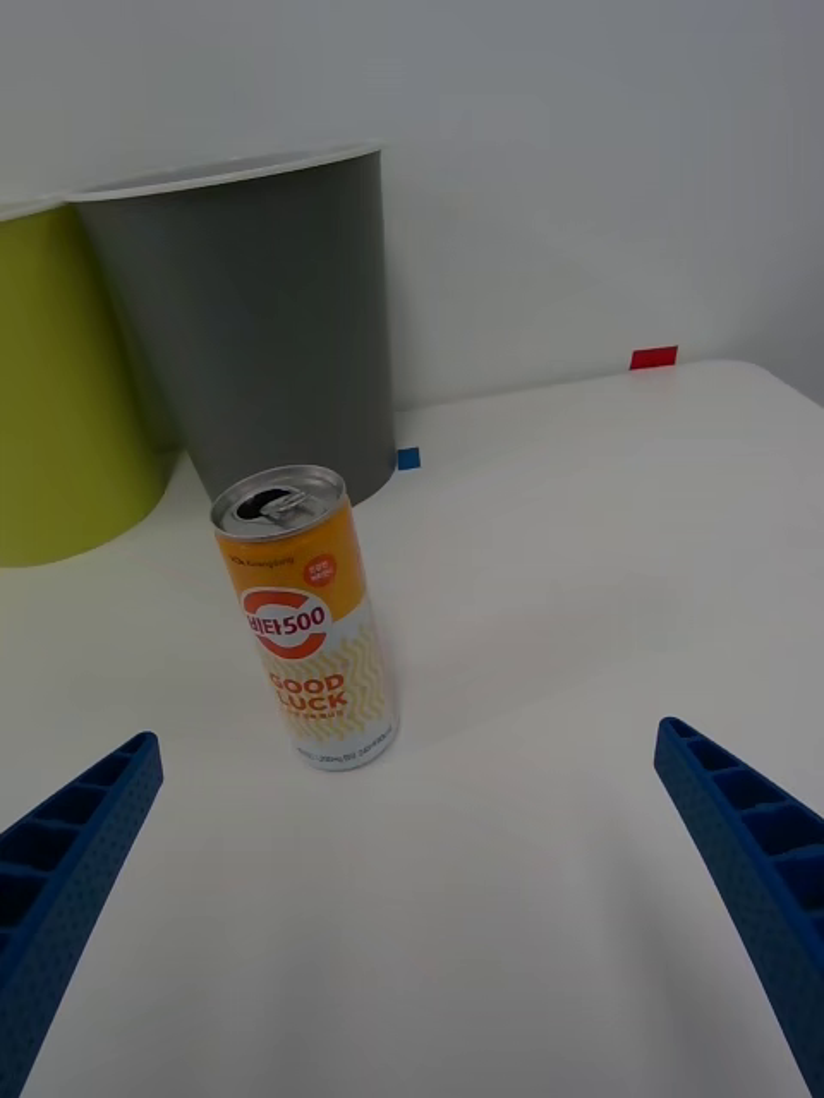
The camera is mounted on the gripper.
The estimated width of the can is 5cm.
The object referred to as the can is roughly 14cm long.
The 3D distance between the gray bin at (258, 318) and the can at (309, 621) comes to 23cm.
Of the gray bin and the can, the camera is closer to the can.
